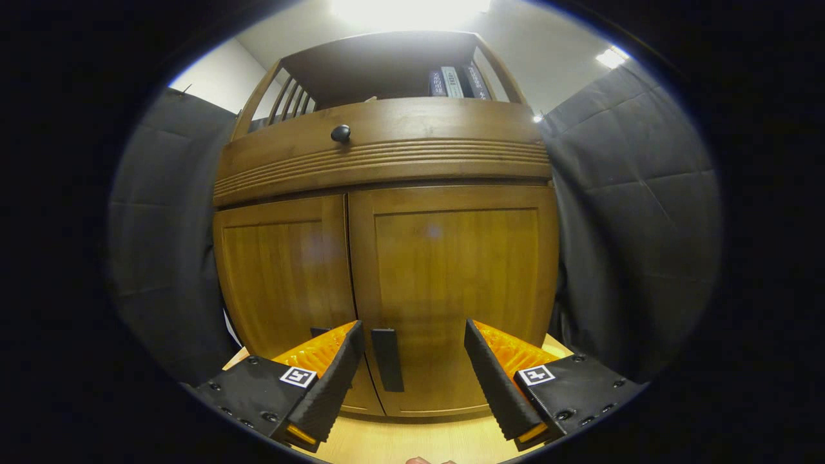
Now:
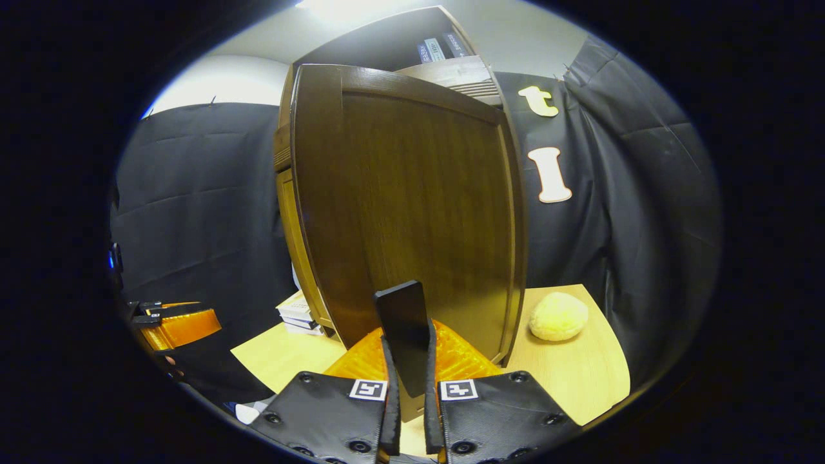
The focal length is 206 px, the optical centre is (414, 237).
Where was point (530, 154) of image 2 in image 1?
hidden
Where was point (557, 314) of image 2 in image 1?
hidden
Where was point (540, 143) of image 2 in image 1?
hidden
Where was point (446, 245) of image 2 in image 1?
hidden
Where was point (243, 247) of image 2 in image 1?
[171, 285]
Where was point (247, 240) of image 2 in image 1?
[175, 277]
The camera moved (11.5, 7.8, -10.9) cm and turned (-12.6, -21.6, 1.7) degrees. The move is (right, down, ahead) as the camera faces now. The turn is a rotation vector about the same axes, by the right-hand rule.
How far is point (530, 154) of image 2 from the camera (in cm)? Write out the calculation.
In image 1: hidden, so can't triangulate
Depth by eye ≈ 83.4 cm
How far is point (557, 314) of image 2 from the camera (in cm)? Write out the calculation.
In image 1: hidden, so can't triangulate
Depth by eye ≈ 41.9 cm
